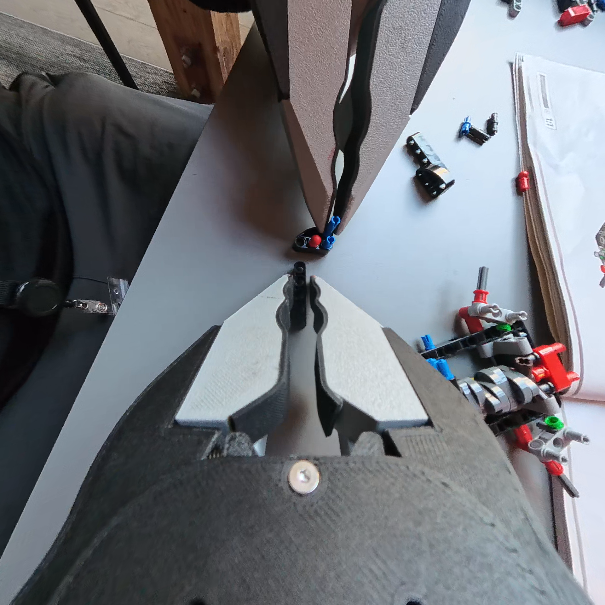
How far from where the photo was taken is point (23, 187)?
0.206 m

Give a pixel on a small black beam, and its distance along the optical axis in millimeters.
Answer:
(300, 272), 149 millimeters

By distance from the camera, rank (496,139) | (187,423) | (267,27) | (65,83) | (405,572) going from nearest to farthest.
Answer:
(405,572), (187,423), (267,27), (496,139), (65,83)

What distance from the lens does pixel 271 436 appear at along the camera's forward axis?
13.7 centimetres

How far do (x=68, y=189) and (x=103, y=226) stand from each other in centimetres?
4.4

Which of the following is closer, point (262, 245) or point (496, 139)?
point (262, 245)

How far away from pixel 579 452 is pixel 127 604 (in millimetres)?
222

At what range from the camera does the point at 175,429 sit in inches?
2.44

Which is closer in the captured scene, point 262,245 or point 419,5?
point 419,5

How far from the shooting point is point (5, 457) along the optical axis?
0.674 feet

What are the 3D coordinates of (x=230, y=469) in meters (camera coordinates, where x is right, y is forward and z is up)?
(-0.014, 0.051, -0.033)

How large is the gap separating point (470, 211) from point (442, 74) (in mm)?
116

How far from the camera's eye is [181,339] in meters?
0.141

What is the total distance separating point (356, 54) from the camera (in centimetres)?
11.3

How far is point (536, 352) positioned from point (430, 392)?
11.1cm

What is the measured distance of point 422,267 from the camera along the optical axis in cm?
16.6

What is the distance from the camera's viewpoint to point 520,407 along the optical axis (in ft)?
0.475

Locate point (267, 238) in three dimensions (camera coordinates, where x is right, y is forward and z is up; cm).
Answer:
(-2.2, 15.8, 4.0)
